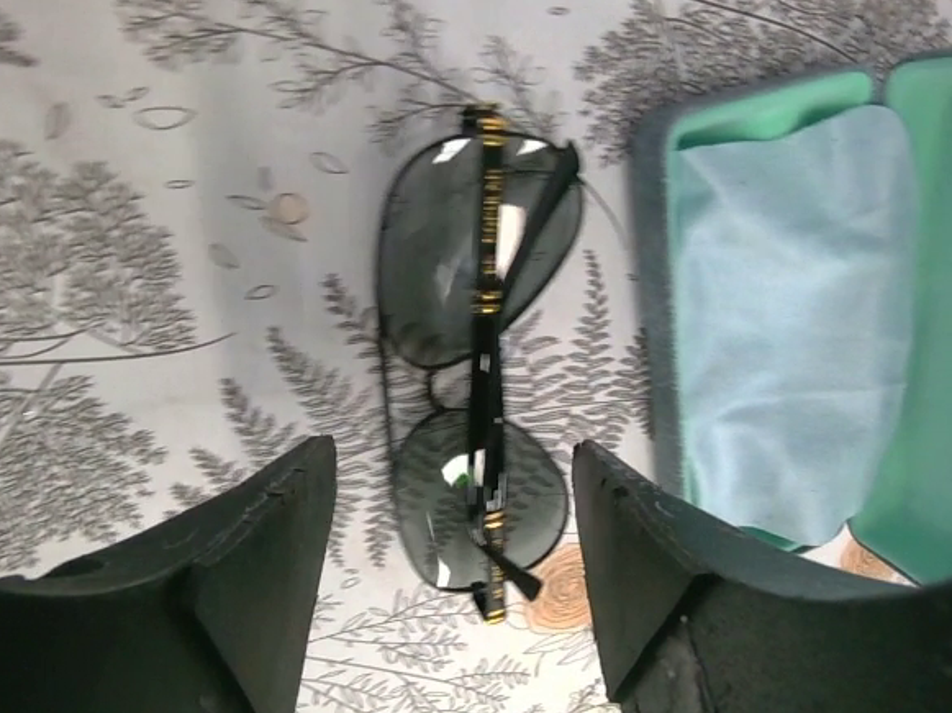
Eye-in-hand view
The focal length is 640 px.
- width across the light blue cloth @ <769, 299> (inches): 2.8
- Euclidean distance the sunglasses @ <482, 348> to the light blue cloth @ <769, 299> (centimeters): 9.1
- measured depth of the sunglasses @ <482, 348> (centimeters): 16.7
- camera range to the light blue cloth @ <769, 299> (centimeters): 19.0
